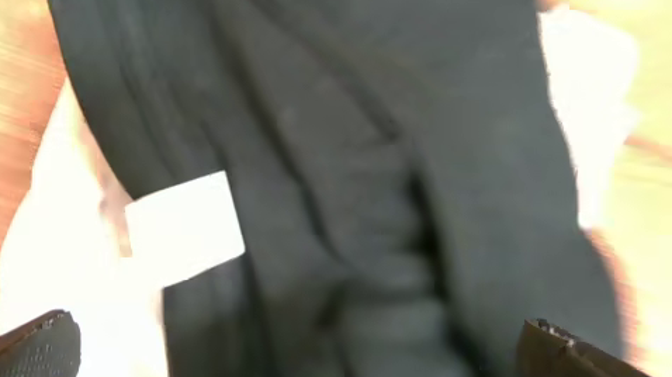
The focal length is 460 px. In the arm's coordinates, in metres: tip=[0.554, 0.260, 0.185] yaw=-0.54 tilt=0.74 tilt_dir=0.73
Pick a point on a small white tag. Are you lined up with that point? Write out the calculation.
Small white tag: at (184, 235)
Where the gripper would land if it went straight down: (253, 319)
Gap right in the image ≈ -0.022 m
Gap up in the image ≈ 0.025 m
Image right, in the arm's axes = (cos(yaw), sin(yaw)) = (cos(-0.54), sin(-0.54)) = (0.858, -0.514)
Image up, in the arm's axes = (-sin(yaw), cos(yaw)) = (0.514, 0.858)
Move = gap right * image right + gap up * image up = -0.022 * (0.858, -0.514) + 0.025 * (0.514, 0.858) = (-0.006, 0.033) m
Goal = tip + move = (0.554, 0.260) + (-0.006, 0.033) = (0.548, 0.293) m
Distance to move = sqrt((-0.006)^2 + 0.033^2) = 0.034 m
Lined up (within 0.02 m)? 0.034 >= 0.02, so no
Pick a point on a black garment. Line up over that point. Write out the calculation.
Black garment: at (342, 83)
Where the gripper would land if it went straight down: (253, 319)
Gap right in the image ≈ 0.025 m
Gap up in the image ≈ 0.077 m
Image right, in the arm's axes = (cos(yaw), sin(yaw)) = (cos(-0.54), sin(-0.54)) = (0.858, -0.514)
Image up, in the arm's axes = (-sin(yaw), cos(yaw)) = (0.514, 0.858)
Move = gap right * image right + gap up * image up = 0.025 * (0.858, -0.514) + 0.077 * (0.514, 0.858) = (0.061, 0.053) m
Goal = tip + move = (0.554, 0.260) + (0.061, 0.053) = (0.615, 0.313) m
Distance to move = sqrt(0.061^2 + 0.053^2) = 0.081 m
Lined up to begin with (within 0.02 m)? 0.081 >= 0.02, so no
